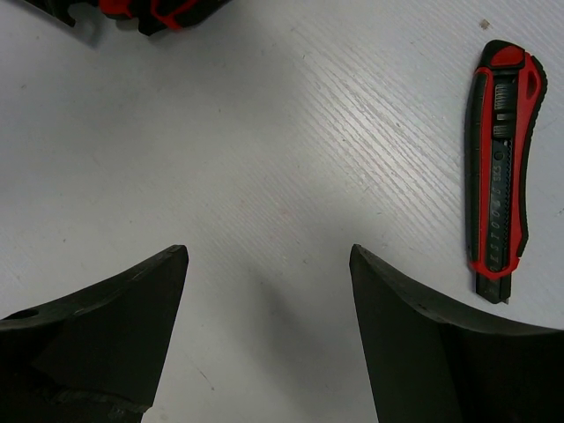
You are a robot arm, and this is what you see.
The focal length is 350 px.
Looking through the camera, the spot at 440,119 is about 22.8 centimetres away.
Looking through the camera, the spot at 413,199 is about 23.5 centimetres away.
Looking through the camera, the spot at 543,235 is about 21.7 centimetres away.
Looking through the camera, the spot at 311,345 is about 25.7 centimetres away.
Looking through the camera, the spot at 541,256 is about 21.8 centimetres away.
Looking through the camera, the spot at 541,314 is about 22.0 centimetres away.
